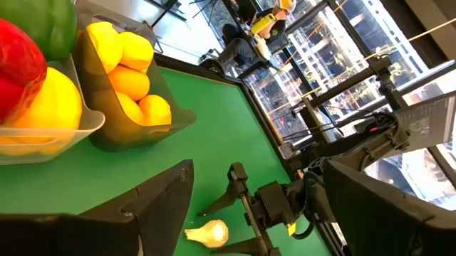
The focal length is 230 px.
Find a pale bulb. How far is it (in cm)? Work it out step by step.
Pixel: (209, 235)
Edge pixels: (195, 240), (227, 229)
Apparent size = √((227 - 195)² + (240 - 229)²) = 34 px
Real size ≈ 5.1 cm
Distance = focal length × real size / apparent size = 230 × 5.1 / 34 = 34.5 cm
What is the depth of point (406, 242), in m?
0.059
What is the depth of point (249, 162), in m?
0.611
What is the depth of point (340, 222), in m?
0.089
